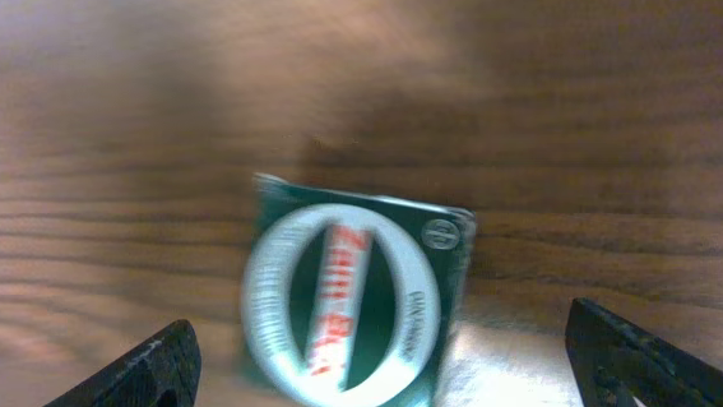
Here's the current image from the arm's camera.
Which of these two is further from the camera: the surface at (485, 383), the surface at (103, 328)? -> The surface at (103, 328).
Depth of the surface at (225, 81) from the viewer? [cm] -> Around 16.2 cm.
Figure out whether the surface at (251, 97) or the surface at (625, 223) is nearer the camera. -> The surface at (625, 223).
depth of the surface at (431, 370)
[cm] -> Around 10.6 cm.
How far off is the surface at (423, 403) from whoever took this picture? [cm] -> Around 10.8 cm.
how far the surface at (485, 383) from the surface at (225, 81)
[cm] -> Around 14.2 cm.
